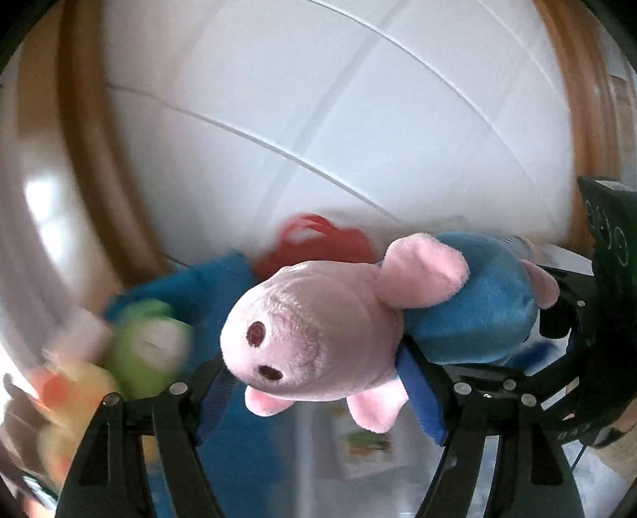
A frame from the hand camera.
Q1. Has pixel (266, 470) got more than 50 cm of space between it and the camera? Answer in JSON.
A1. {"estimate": false}

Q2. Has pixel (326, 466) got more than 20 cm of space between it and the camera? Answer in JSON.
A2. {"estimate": true}

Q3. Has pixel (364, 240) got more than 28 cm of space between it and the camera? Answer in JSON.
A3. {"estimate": true}

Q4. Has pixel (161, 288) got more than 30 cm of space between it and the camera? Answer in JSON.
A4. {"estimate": true}

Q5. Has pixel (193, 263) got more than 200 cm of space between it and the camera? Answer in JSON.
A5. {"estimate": false}

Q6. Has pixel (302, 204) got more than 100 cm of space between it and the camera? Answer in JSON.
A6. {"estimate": false}

